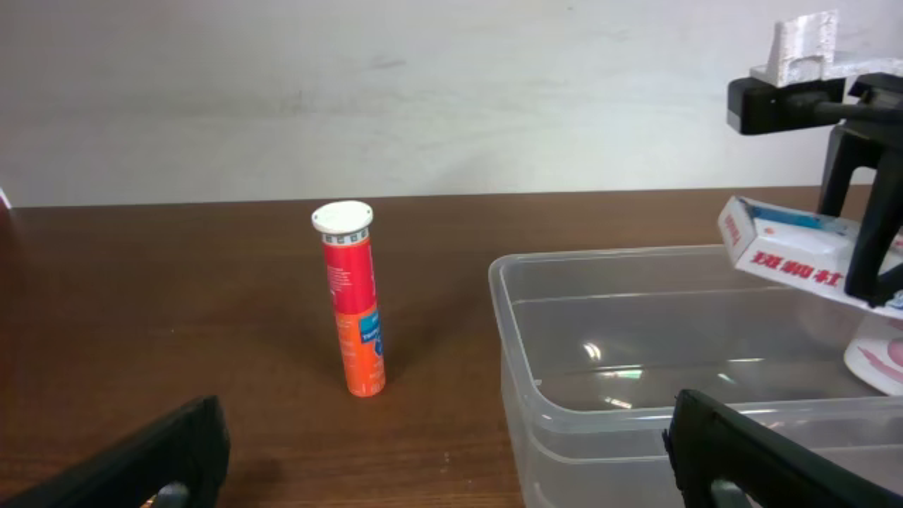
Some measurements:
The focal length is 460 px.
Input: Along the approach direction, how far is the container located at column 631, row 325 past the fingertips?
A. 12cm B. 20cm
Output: B
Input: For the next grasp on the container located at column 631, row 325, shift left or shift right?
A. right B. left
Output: A
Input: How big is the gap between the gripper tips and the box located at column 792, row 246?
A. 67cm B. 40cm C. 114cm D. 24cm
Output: D
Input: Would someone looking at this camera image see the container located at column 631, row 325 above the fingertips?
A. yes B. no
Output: A
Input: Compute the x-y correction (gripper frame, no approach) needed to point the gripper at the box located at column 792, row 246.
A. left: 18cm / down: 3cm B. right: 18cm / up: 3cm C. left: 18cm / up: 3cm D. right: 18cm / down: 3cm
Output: D
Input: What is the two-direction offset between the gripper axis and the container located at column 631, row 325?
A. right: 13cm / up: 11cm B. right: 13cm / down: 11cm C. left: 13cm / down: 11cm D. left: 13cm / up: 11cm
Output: B
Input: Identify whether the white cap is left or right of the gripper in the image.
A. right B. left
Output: B
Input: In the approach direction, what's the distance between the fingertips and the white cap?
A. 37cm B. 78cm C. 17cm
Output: C
